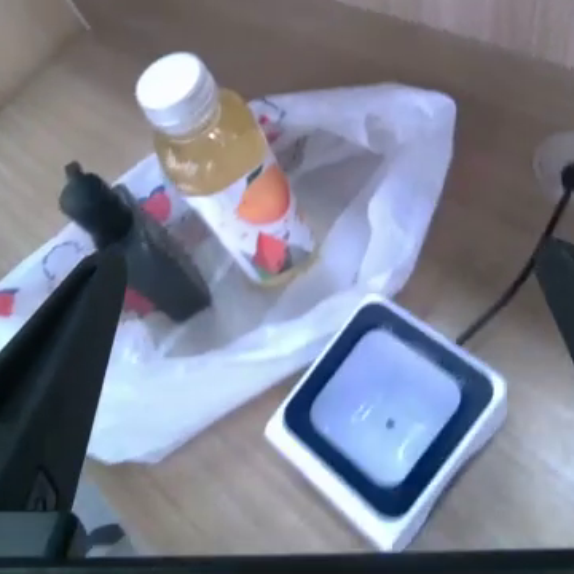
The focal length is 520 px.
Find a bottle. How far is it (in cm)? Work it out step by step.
Position in the image: (217, 160)
Endpoints: (182, 193), (266, 144)
Span in the image = √((266 − 182)² + (193 − 144)²) = 97 px
Physical span ≈ 5.5 cm
Depth = focal length × physical span ÷ span in the image = 520 × 5.5 ÷ 97 = 29.5 cm
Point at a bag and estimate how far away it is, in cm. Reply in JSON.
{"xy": [359, 137], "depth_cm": 39.4}
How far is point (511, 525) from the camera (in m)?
0.286
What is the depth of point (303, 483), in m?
0.329
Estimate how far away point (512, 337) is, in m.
0.332
